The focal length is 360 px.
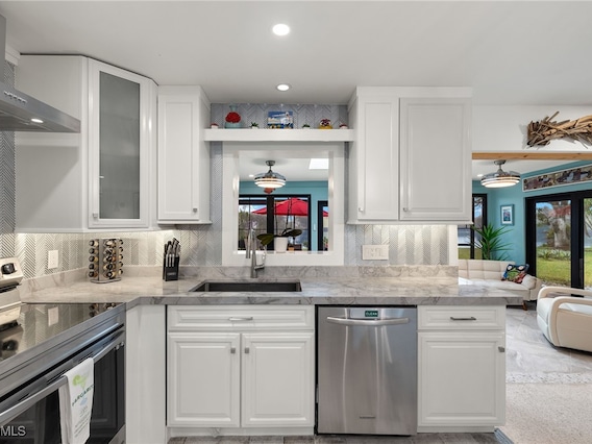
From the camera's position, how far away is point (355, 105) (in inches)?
101

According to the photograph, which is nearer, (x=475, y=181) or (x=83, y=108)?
(x=83, y=108)

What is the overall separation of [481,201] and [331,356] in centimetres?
665

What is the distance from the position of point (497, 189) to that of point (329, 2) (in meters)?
6.88

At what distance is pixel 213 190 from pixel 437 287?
1.80 m

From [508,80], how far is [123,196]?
105 inches

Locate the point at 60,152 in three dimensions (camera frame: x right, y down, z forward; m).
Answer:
(-1.34, -0.40, 2.01)

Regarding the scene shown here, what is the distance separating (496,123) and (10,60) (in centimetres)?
338

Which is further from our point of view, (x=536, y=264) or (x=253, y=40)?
(x=536, y=264)

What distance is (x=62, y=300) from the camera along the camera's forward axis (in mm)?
1910

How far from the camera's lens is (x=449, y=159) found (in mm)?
2489

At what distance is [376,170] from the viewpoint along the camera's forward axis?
252cm

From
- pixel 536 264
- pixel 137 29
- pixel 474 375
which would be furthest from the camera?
pixel 536 264

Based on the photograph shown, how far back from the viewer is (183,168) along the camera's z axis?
249 centimetres

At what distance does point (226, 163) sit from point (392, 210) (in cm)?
132

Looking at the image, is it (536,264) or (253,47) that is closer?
(253,47)

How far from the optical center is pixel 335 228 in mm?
2862

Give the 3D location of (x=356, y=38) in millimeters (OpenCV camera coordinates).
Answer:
(324, -980, 1909)

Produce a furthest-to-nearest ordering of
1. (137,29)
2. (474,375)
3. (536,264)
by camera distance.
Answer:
(536,264) → (474,375) → (137,29)

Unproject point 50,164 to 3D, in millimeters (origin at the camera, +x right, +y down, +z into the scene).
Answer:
(-1403, -330, 2004)

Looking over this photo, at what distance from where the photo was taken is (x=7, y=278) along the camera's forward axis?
1557 millimetres

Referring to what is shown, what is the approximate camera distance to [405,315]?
2137 millimetres

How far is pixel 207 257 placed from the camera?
2802 millimetres
